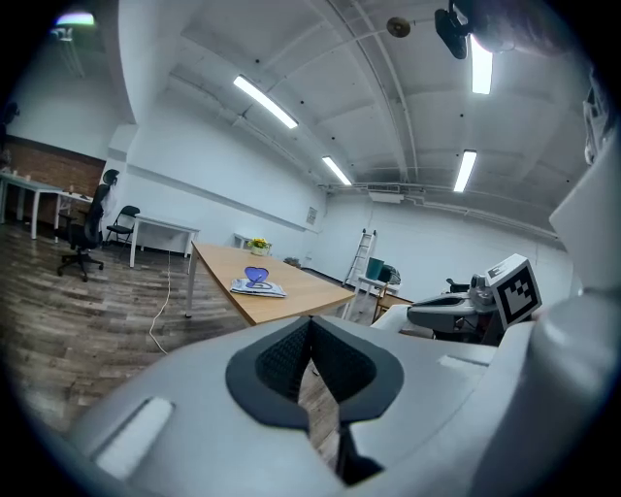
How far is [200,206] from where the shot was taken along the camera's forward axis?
2.580 meters

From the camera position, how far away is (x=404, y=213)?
12.560 feet

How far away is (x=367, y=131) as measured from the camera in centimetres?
239.9

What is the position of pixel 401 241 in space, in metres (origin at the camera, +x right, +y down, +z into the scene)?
(2.597, -0.095, 3.744)

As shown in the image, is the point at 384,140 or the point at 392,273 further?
the point at 384,140

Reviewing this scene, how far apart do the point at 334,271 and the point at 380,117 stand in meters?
4.169

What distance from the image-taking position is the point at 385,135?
7.654 ft

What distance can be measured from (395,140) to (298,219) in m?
3.342

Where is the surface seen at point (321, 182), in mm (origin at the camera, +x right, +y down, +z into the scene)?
(407, -2052, 4638)

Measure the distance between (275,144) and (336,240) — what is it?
3403 millimetres

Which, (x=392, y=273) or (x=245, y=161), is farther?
(x=245, y=161)

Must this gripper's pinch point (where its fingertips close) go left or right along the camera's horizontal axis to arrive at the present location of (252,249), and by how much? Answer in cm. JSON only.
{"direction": "left", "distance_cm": 57.8}

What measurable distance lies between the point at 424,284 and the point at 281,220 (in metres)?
4.310

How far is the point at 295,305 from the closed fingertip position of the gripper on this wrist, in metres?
0.472

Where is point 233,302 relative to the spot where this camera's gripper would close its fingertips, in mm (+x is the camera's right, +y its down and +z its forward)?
(-269, 146, 341)

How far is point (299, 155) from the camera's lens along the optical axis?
11.606 ft

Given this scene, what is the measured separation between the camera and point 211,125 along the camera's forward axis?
7.050ft

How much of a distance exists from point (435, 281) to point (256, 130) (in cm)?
549.8

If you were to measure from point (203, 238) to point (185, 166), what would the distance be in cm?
151.5

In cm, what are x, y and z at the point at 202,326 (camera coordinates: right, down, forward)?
(-98.3, 75.6, 106.2)

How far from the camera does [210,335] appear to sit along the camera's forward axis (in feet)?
3.313

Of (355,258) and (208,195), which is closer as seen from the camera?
(208,195)

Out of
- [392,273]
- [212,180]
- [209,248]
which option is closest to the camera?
[209,248]

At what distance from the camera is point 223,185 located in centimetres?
276.6

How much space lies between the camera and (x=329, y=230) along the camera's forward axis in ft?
16.975

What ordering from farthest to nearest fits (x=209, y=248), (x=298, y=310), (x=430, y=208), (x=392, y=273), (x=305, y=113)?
(x=430, y=208) > (x=305, y=113) > (x=392, y=273) > (x=209, y=248) > (x=298, y=310)

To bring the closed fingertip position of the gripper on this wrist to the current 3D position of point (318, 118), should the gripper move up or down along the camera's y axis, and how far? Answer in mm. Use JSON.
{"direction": "up", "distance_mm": 2553}
